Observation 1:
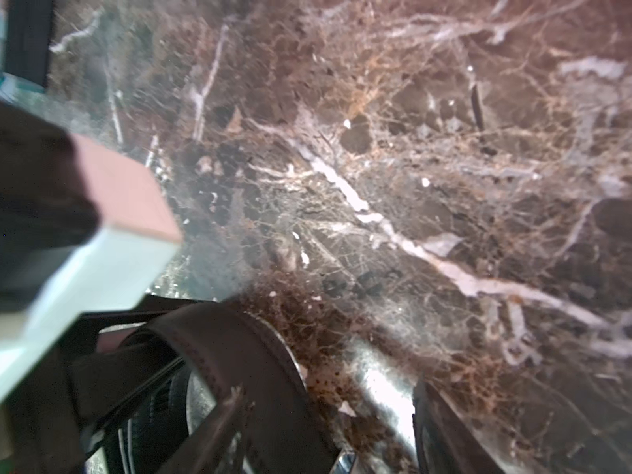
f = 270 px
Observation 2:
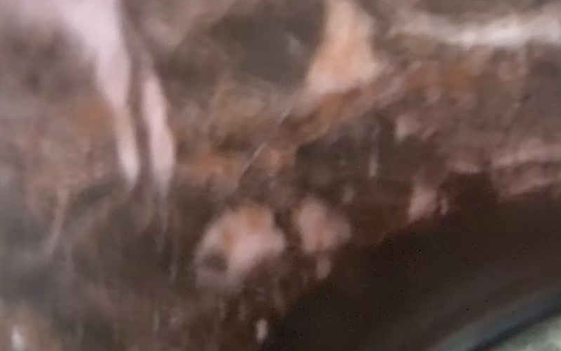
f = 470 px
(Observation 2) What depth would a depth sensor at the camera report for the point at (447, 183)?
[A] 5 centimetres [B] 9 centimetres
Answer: B
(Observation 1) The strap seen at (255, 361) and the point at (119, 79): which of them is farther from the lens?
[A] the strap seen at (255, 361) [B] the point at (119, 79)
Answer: B
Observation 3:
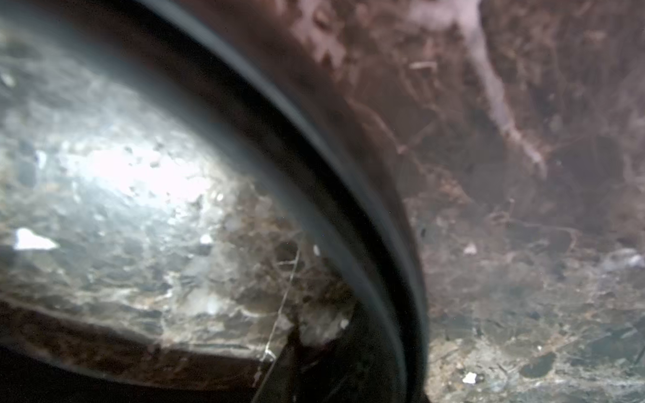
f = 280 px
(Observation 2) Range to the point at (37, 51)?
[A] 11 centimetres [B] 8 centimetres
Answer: B
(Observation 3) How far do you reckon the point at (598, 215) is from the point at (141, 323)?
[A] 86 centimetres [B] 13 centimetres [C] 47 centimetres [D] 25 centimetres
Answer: B
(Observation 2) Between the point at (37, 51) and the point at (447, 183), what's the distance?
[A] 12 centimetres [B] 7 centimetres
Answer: B
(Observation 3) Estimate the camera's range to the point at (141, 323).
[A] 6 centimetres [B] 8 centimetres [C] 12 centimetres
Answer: B
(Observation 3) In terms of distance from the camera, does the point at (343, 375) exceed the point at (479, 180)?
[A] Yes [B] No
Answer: A
